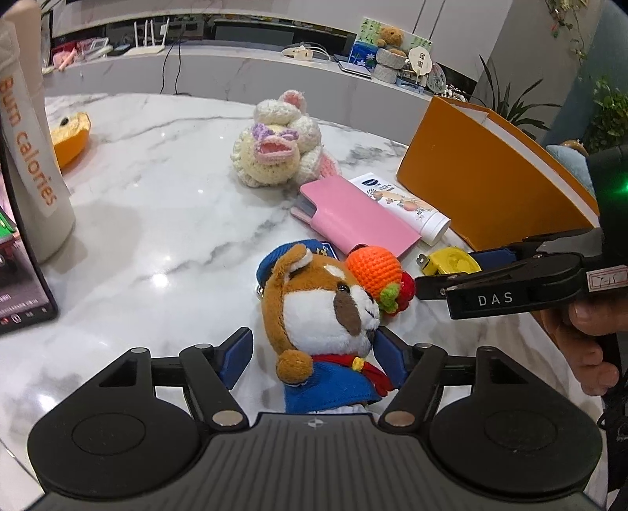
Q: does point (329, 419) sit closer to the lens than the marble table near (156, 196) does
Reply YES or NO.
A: YES
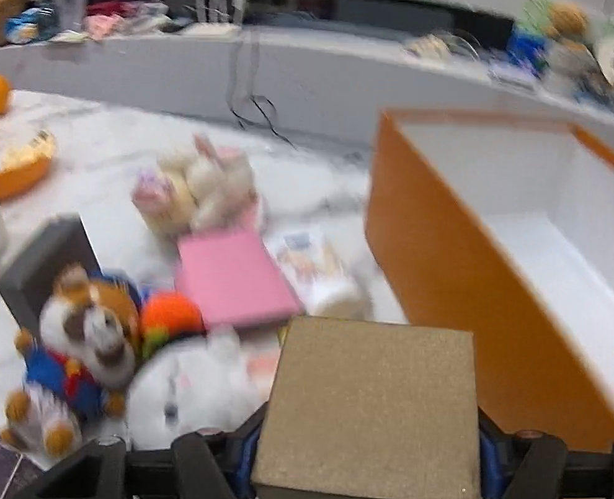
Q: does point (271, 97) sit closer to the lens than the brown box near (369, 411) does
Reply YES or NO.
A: NO
